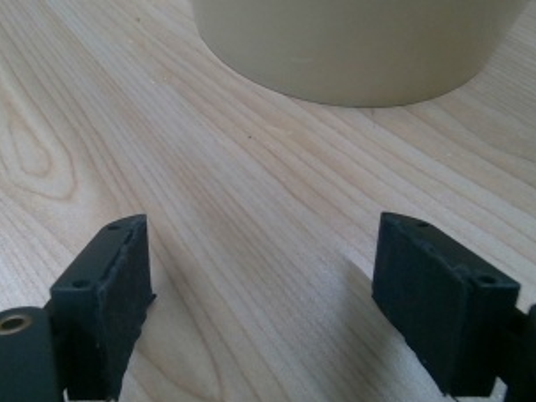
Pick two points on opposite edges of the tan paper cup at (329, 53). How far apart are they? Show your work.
True span ≈ 10.2 cm
Edge pixels: (216, 53), (490, 53)
Span in the image = 490 − 216 = 274 px
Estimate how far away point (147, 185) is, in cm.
12.5
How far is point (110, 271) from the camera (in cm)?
6.6
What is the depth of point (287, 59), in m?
0.134
